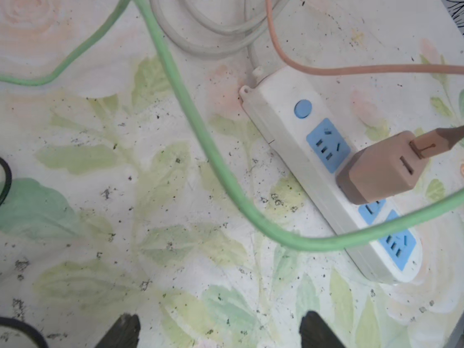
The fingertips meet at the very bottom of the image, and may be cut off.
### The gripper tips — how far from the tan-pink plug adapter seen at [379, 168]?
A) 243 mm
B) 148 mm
B) 148 mm

